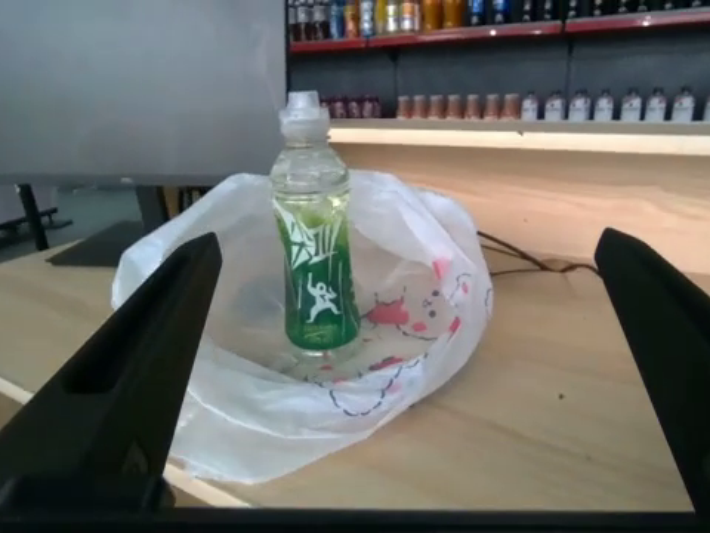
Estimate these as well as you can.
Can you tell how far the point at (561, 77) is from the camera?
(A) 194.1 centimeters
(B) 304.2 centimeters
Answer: (A) 194.1 centimeters
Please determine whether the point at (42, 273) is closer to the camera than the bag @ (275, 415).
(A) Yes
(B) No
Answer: (B) No
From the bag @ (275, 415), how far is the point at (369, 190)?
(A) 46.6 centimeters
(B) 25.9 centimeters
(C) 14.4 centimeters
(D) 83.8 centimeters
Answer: (B) 25.9 centimeters
